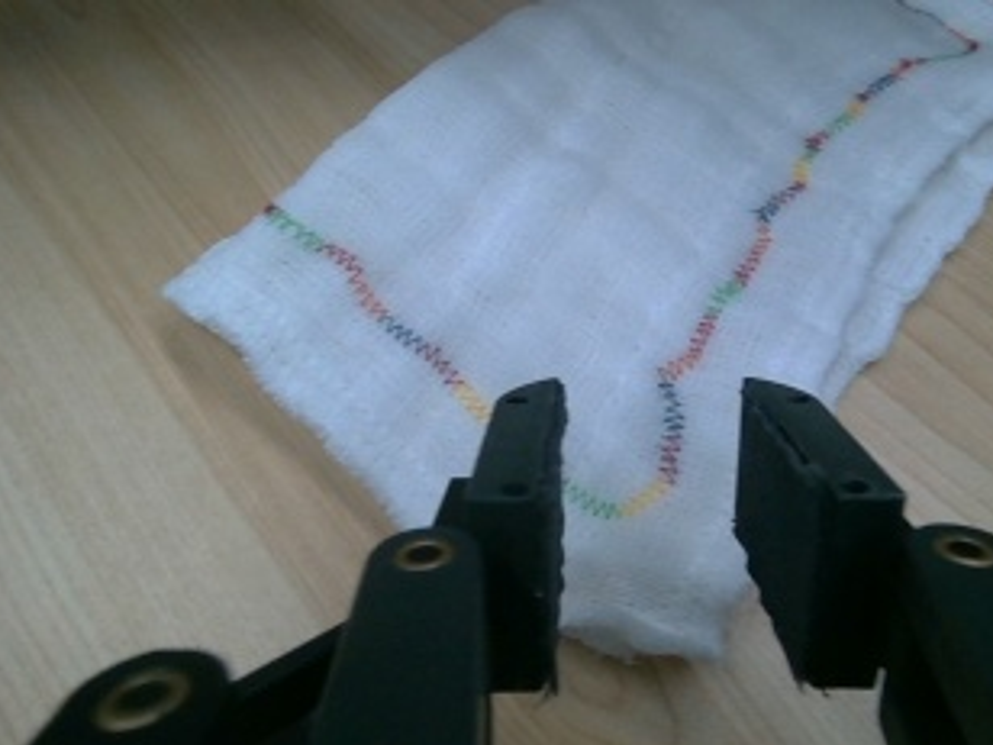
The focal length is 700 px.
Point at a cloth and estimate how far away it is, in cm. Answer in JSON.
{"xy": [646, 208], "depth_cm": 19.4}
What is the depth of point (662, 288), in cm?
18.3
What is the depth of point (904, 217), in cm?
20.5
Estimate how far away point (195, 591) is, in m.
0.14
